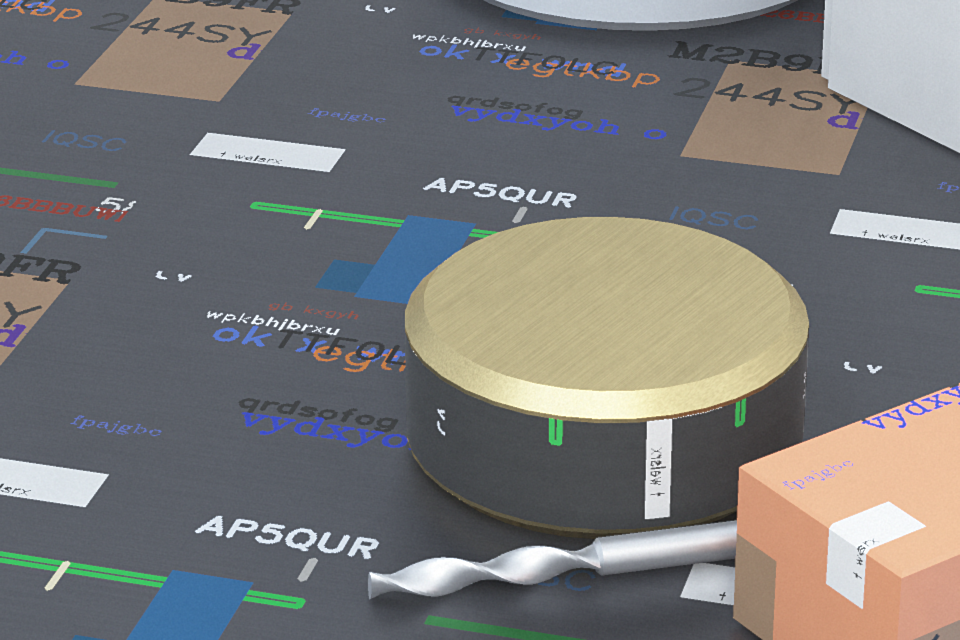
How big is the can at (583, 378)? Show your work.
Physical size ≈ 8.3 cm
Edges: (406, 378), (806, 378)
Size in pixels = 806 − 406 = 400 px
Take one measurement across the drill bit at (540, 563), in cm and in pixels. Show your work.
Physical size ≈ 7.5 cm
Edges: (368, 585), (735, 539)
Size in pixels = √((735 − 368)² + (585 − 539)²) = 370 px
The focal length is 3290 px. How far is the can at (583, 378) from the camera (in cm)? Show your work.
Distance = focal length × physical size ÷ size in pixels = 3290 × 8.3 ÷ 400 = 68.3 cm
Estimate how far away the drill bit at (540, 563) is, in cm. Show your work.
Distance = focal length × physical size ÷ size in pixels = 3290 × 7.5 ÷ 370 = 66.7 cm
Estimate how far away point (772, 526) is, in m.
0.626
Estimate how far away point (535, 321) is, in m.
0.683
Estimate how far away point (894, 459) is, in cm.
63.0
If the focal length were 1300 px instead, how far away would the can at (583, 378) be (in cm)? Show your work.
Distance = focal length × physical size ÷ size in pixels = 1300 × 8.3 ÷ 400 = 27.0 cm
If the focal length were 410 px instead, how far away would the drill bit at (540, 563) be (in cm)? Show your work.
Distance = focal length × physical size ÷ size in pixels = 410 × 7.5 ÷ 370 = 8.3 cm
